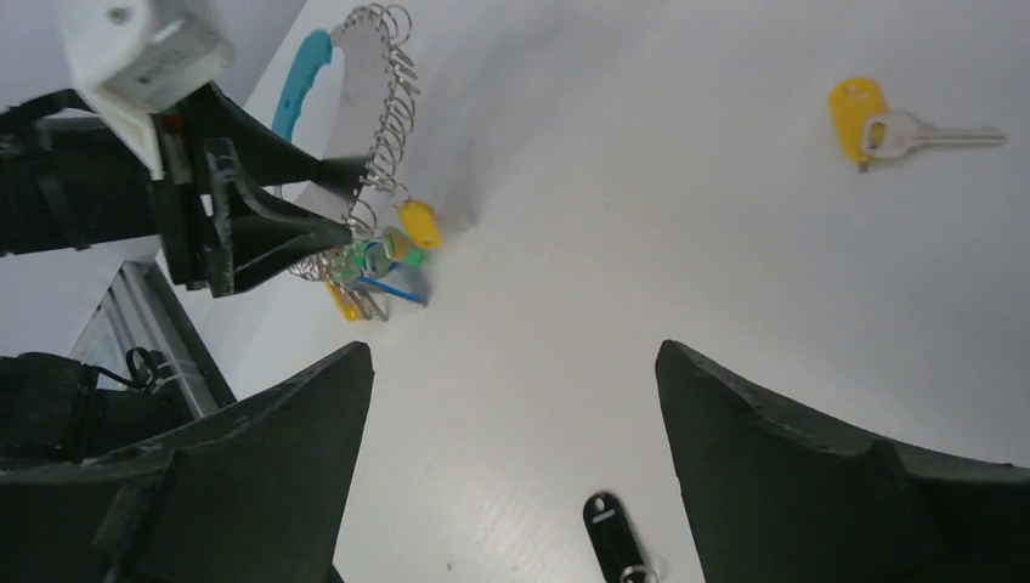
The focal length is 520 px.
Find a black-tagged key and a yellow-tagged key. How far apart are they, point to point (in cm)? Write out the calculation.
Black-tagged key: at (611, 525), depth ≈ 26.2 cm
Yellow-tagged key: at (872, 125), depth ≈ 25.0 cm
Difference in the image plane ≈ 23.4 cm
Depth difference = 26.2 − 25.0 = 1.2 cm
Total distance = √(difference in the image plane² + depth difference²) = √(23.4² + 1.2²) = 23.4 cm
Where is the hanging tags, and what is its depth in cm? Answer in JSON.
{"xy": [383, 262], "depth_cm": 36.6}
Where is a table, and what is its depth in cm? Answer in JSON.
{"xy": [729, 267], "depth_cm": 27.1}
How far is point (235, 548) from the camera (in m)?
0.077
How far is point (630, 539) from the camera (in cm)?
25.5
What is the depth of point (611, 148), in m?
0.333
